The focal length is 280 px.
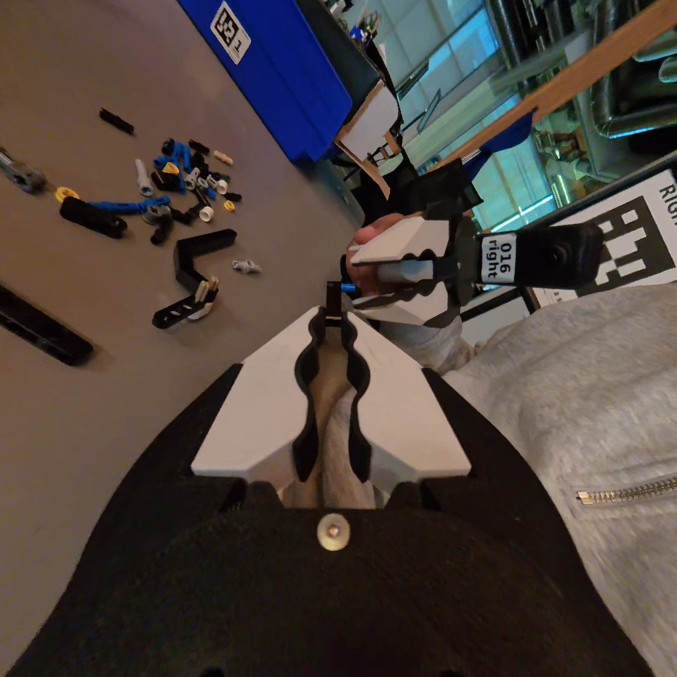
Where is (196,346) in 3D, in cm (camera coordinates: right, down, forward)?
(-7.6, 0.4, 15.2)

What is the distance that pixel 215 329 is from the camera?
16.7 cm

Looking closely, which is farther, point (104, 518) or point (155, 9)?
point (155, 9)

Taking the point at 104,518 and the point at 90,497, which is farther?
the point at 90,497

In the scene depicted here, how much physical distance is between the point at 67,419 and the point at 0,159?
106mm

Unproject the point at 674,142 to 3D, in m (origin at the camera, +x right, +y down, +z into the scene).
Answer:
(3.254, -1.900, 2.755)

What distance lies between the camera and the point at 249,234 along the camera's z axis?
0.768 feet

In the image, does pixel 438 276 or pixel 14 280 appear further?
pixel 438 276

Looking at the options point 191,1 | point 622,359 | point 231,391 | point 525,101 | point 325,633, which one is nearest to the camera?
point 325,633

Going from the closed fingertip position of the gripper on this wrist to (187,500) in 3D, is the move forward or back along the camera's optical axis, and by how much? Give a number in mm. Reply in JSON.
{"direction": "back", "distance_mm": 94}

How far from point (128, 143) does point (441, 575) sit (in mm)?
249

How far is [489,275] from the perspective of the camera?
25.1 cm

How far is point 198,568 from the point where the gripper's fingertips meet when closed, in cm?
12.1

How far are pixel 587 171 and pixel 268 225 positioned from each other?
19.900ft

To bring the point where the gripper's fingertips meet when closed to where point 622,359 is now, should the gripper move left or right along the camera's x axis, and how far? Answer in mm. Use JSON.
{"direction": "right", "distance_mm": 208}

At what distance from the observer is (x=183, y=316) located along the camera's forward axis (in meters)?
0.137

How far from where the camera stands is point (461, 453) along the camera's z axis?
0.068m

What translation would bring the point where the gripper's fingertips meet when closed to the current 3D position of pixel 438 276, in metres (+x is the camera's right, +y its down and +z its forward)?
(0.082, -0.036, 0.080)

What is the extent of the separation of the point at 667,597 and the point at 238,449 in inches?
7.36

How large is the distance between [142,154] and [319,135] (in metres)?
0.237

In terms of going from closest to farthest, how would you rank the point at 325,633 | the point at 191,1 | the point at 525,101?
1. the point at 325,633
2. the point at 191,1
3. the point at 525,101

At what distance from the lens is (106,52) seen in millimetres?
191

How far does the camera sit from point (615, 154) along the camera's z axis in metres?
3.215

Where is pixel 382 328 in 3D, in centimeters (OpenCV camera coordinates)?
(5.4, -1.3, 34.7)

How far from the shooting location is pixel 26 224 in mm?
115

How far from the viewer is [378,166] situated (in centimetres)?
412.9

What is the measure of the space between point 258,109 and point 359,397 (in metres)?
0.410
